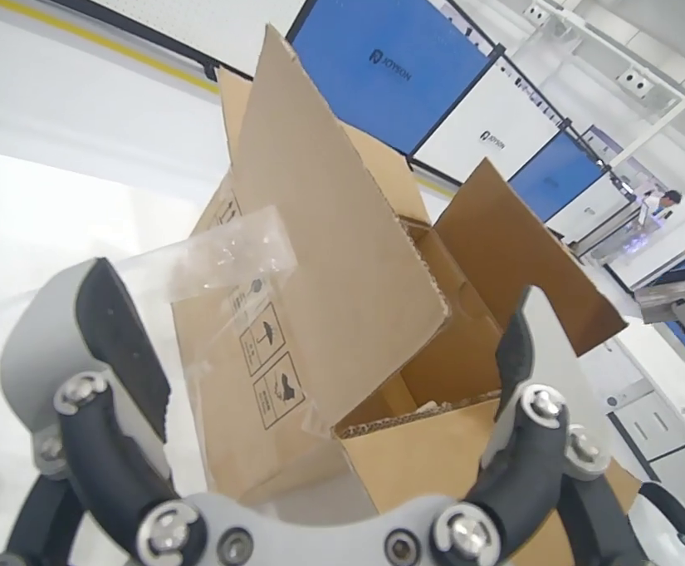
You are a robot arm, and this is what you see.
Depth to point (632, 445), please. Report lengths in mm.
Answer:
2643 mm
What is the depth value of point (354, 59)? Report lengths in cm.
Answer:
254.9 cm
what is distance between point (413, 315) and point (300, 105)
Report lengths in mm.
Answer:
135 mm
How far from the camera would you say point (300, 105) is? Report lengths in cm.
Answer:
21.6 cm
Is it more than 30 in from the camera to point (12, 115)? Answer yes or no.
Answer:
yes
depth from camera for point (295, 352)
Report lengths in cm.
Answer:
23.9 cm
